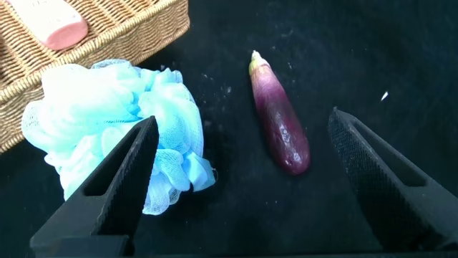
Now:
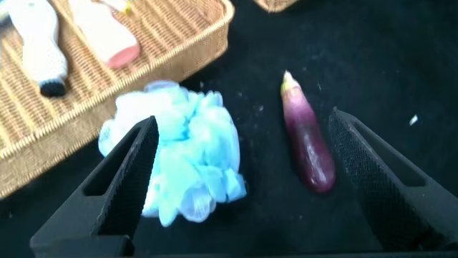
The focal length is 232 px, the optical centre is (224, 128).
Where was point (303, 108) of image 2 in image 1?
[273, 86]
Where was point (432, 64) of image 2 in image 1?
[398, 40]
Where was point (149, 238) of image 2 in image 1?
hidden
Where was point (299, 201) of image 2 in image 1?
[274, 186]
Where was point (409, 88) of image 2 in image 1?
[378, 64]
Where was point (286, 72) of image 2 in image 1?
[254, 51]
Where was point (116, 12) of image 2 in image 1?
out of view
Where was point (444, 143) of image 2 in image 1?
[413, 118]
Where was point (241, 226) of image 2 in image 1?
[212, 218]
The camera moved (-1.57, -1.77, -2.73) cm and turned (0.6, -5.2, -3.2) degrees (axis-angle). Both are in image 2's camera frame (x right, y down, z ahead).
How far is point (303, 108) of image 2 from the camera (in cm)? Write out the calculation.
In image 1: (273, 86)
Lens distortion: small
Without the rotation = (273, 86) rotated by (-0.6, 5.2, 3.2) degrees = (298, 91)
Shift in y = 91 − 108 = -17 px
Pixels from centre = 91 − 128 = -37 px
Depth = (focal length × move down − pixels from centre × move ahead) / shift = (232 × (-1.77) − (-37) × (-2.73)) / (-17) = (-410.64 − 101.01) / (-17) = -511.65 / (-17) = 30.1 cm
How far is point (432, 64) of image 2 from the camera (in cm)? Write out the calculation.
In image 1: (398, 40)
Lens distortion: small
Without the rotation = (398, 40) rotated by (-0.6, 5.2, 3.2) degrees = (438, 47)
Shift in y = 47 − 64 = -17 px
Pixels from centre = 47 − 128 = -81 px
Depth = (focal length × move down − pixels from centre × move ahead) / shift = (232 × (-1.77) − (-81) × (-2.73)) / (-17) = (-410.64 − 221.13) / (-17) = -631.77 / (-17) = 37.2 cm
